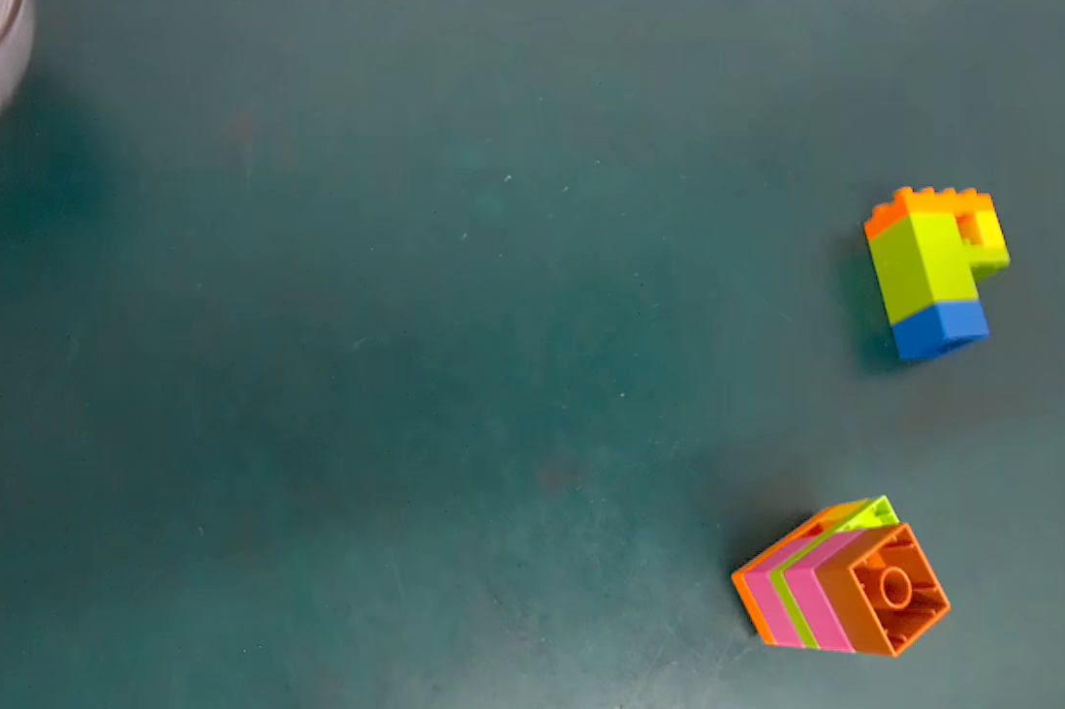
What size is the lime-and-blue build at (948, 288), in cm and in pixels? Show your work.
True size ≈ 8.0 cm
Edges: (922, 190), (964, 344)
Size in the image = √((964 − 922)² + (344 − 190)²) = 160 px
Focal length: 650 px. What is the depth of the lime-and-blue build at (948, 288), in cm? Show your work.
Distance from the camera = focal length × true size ÷ size in the image = 650 × 8.0 ÷ 160 = 32.5 cm
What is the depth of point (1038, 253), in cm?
40.9
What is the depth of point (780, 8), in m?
0.385
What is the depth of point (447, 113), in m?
0.295
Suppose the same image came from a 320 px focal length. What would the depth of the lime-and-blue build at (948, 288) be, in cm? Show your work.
Distance from the camera = focal length × true size ÷ size in the image = 320 × 8.0 ÷ 160 = 16.0 cm
